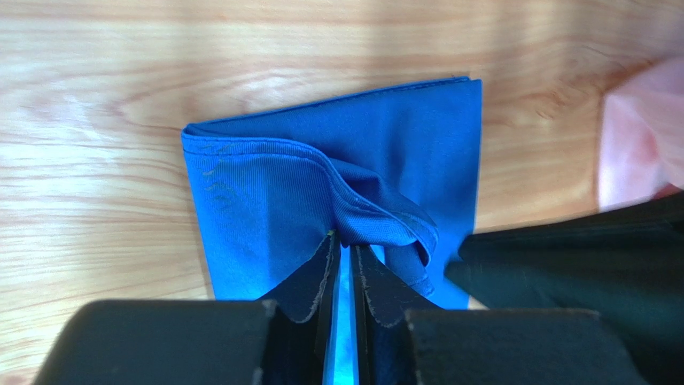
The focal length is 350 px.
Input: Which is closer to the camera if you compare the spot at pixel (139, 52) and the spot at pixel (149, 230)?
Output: Weighing the spot at pixel (139, 52) against the spot at pixel (149, 230) for camera distance, the nearer is the spot at pixel (139, 52).
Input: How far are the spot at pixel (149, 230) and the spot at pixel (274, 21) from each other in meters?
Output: The straight-line distance between the spot at pixel (149, 230) and the spot at pixel (274, 21) is 0.090 metres.
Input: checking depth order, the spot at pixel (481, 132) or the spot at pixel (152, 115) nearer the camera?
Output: Between the spot at pixel (481, 132) and the spot at pixel (152, 115), the lens is nearest to the spot at pixel (152, 115).
